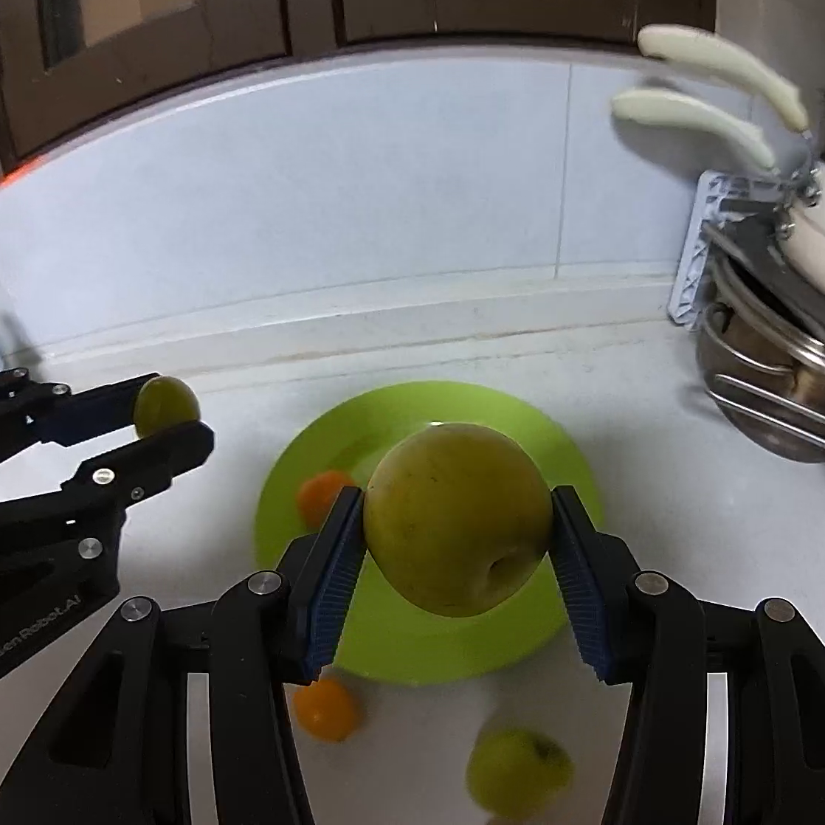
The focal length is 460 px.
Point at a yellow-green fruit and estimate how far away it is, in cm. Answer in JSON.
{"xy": [456, 503], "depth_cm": 9.3}
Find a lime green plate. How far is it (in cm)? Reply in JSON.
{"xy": [390, 640], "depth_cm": 21.3}
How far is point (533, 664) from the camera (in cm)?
21.0
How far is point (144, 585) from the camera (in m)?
0.235
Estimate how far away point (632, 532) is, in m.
0.269
